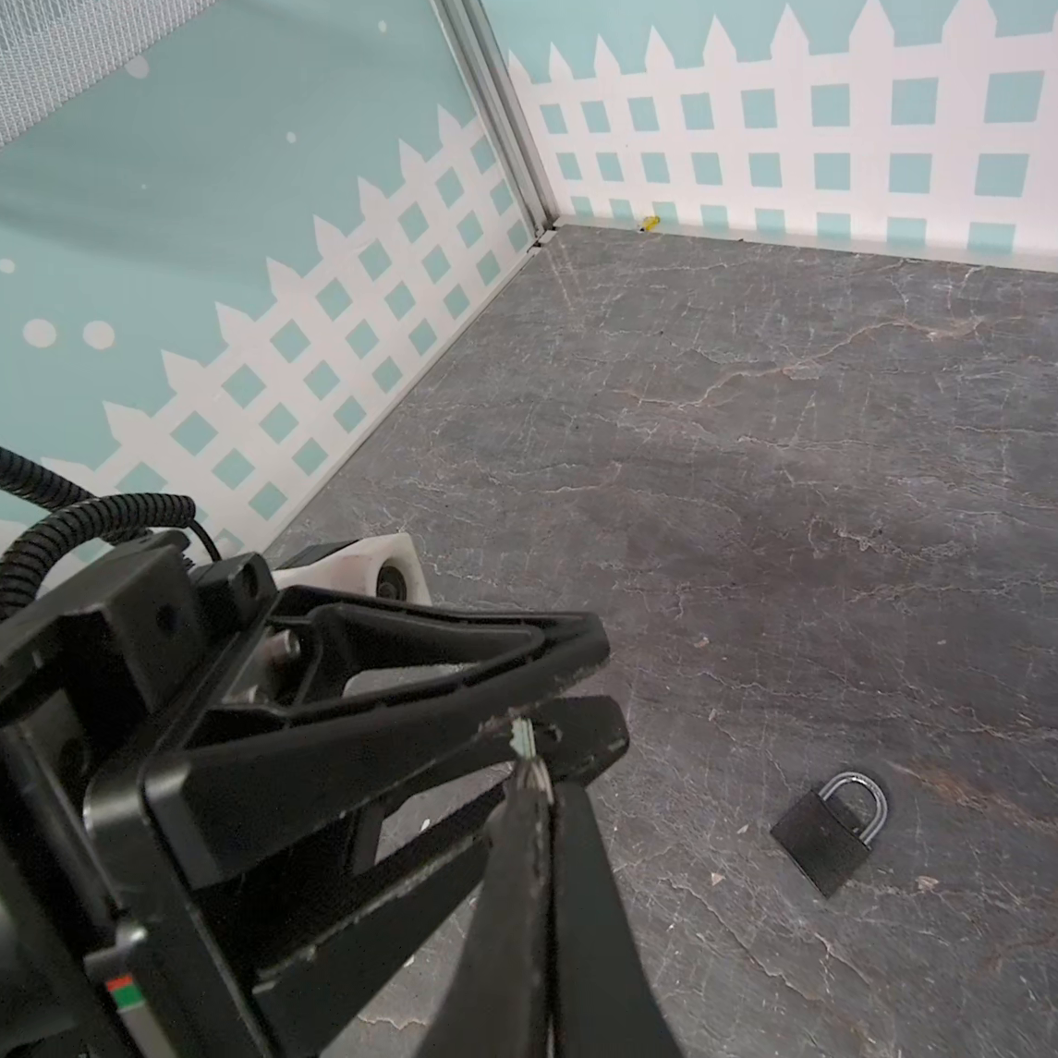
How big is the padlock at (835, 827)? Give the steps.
True span ≈ 5.3 cm
Edges: (798, 865), (878, 785)
Span in pixels = √((878 - 798)² + (865 - 785)²) = 113 px
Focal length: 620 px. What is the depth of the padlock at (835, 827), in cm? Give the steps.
Depth = focal length × true span / span in pixels = 620 × 5.3 / 113 = 29.1 cm
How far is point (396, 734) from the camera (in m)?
0.107
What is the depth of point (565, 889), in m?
0.070
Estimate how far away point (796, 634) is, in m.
0.347
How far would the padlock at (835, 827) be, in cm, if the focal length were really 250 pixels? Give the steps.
Depth = focal length × true span / span in pixels = 250 × 5.3 / 113 = 11.7 cm
